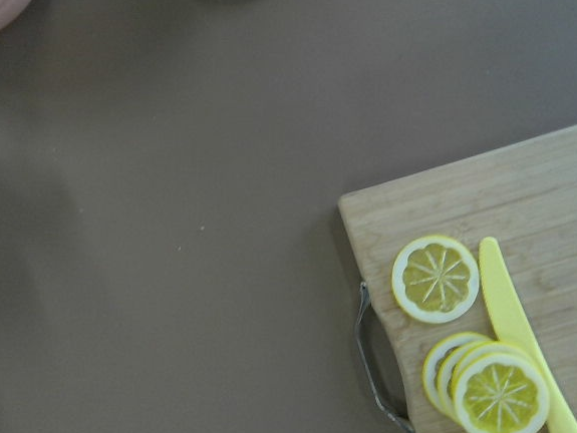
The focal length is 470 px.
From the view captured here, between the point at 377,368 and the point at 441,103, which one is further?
the point at 441,103

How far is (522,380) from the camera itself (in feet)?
0.956

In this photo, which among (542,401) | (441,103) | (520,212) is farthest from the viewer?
(441,103)

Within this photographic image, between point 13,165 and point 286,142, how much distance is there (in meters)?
0.206

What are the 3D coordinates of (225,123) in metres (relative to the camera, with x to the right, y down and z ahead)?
(-0.047, -0.069, 0.349)

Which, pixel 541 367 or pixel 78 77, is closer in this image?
pixel 541 367

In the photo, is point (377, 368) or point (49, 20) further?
point (49, 20)

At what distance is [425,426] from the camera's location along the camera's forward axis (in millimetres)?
305

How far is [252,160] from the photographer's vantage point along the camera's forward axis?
34.5cm

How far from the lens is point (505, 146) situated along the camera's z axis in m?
0.341

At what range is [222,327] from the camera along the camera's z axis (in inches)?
13.04

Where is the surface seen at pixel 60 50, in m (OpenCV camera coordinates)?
(-0.176, -0.128, 0.359)

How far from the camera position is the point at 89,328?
334 millimetres

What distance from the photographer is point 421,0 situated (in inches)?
14.00

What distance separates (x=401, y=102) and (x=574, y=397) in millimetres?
232

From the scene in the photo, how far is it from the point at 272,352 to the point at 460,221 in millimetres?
159

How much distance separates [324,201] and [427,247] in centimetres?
7.9

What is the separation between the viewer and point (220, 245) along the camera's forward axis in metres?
0.338

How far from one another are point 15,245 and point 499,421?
0.354m

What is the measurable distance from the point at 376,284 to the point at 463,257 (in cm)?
6.0

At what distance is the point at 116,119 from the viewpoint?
0.351 meters

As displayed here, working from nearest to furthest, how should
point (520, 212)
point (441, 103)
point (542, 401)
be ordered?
point (542, 401)
point (520, 212)
point (441, 103)

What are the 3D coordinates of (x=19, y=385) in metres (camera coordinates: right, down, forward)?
(-0.193, 0.121, 0.330)
